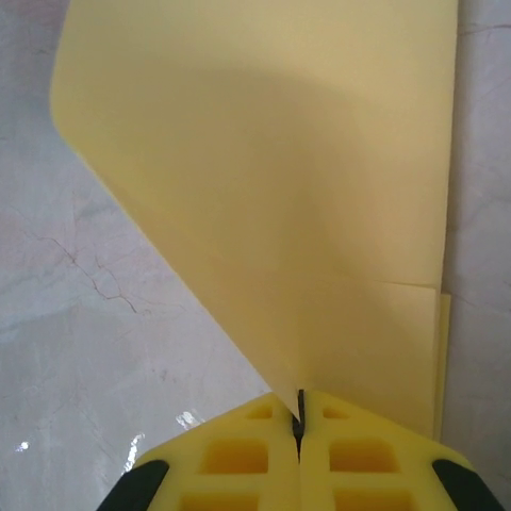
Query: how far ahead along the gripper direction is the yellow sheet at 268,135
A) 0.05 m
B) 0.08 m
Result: A
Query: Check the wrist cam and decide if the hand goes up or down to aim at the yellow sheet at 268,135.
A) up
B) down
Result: A
